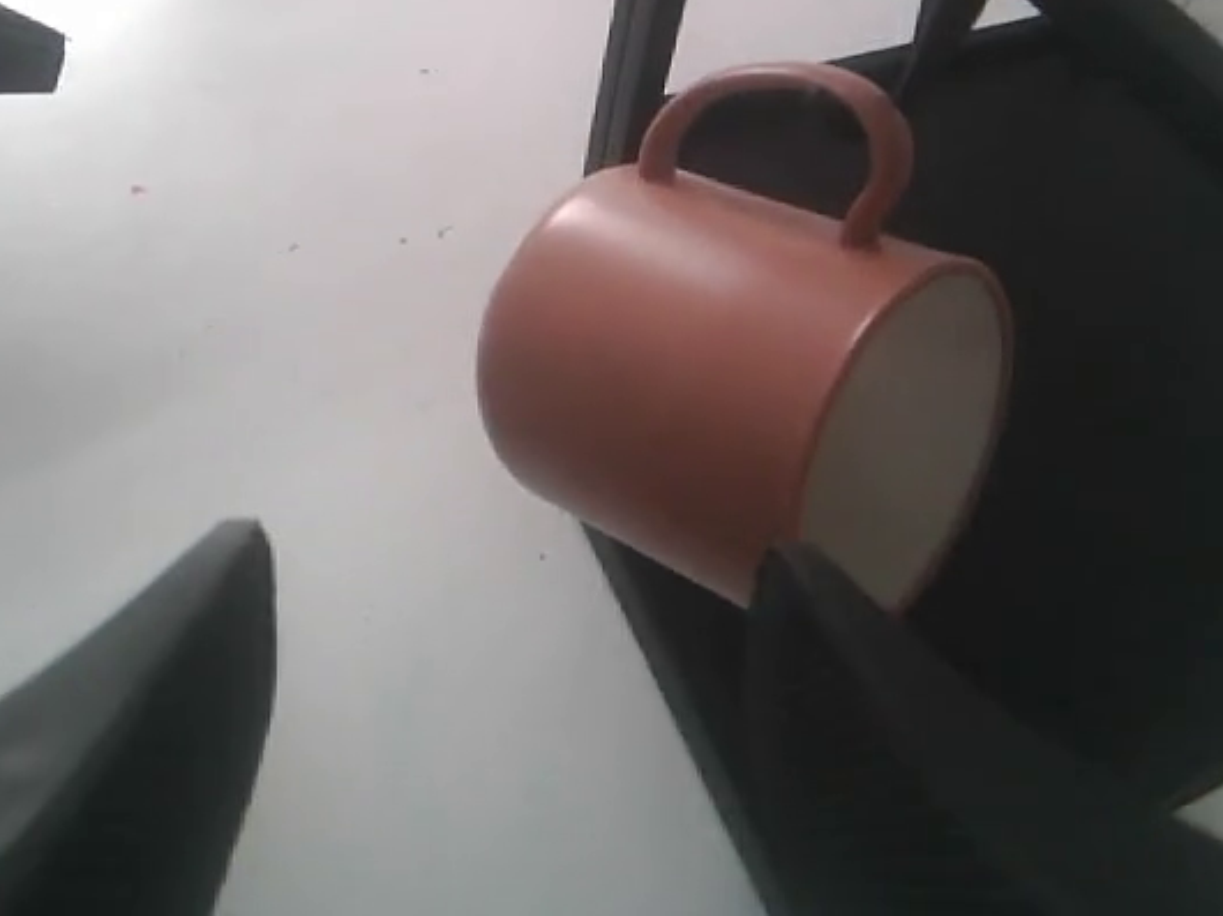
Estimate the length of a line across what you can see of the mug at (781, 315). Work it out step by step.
Actual size ≈ 10.1 cm
Edge pixels: (642, 551), (899, 116)
Size in the image = √((899 - 642)² + (551 - 116)²) = 505 px
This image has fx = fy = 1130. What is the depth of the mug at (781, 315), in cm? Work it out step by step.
Depth = focal length · actual size / size in the image = 1130 · 10.1 / 505 = 22.6 cm
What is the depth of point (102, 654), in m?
0.09
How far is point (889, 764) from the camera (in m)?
0.08
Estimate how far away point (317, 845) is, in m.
0.38
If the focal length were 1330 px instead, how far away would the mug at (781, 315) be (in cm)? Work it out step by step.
Depth = focal length · actual size / size in the image = 1330 · 10.1 / 505 = 26.6 cm
